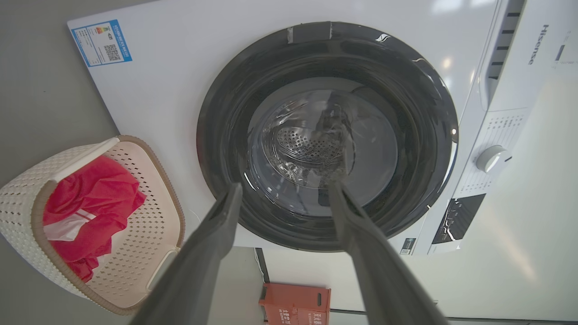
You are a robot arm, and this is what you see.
the orange crate at (293, 304) camera depth - 1375 millimetres
farther of point (516, 313) and point (53, 253) - point (516, 313)
the orange crate at (293, 304) / point (182, 187) distance - 1217 millimetres
distance point (87, 283) to point (289, 174) - 456 millimetres
